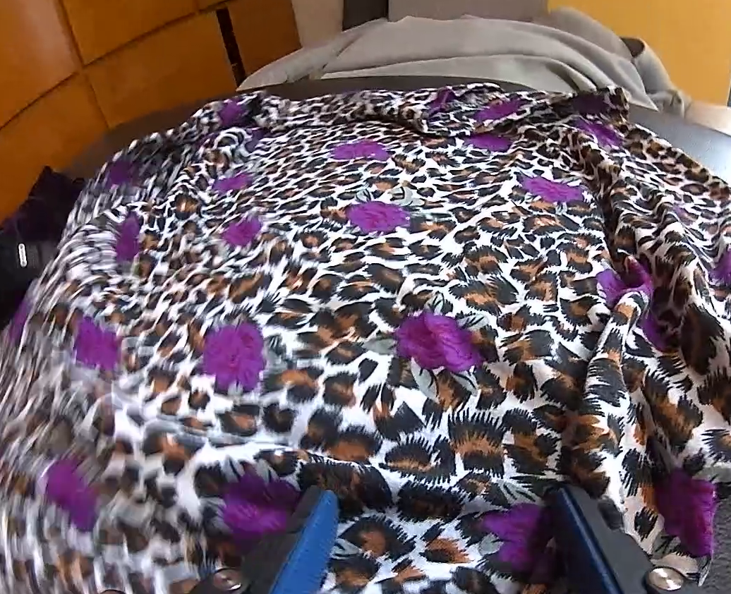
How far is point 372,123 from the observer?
33.4cm

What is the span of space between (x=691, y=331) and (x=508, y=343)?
0.214 feet

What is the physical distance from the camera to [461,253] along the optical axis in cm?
18.7

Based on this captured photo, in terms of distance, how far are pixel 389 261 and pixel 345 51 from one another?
2.473 feet

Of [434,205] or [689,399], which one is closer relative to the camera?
[689,399]

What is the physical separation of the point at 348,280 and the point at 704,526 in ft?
0.528

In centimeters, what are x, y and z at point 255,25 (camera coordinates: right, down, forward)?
(-37.2, -85.3, 114.6)

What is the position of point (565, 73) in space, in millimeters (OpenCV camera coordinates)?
(285, -365, 567)

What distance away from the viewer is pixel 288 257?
21.0 cm

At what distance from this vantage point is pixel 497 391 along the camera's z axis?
0.432 feet

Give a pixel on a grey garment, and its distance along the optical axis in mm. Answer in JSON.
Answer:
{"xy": [480, 47], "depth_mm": 628}

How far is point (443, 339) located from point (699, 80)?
2.829 ft

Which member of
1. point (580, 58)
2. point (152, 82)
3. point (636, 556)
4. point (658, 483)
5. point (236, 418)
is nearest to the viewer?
point (636, 556)

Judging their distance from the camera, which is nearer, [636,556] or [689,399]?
[636,556]

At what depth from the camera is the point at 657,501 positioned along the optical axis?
0.320 feet

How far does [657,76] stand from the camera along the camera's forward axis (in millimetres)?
584

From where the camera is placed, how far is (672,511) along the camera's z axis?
9.3 cm

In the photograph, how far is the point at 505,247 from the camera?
18.5 centimetres
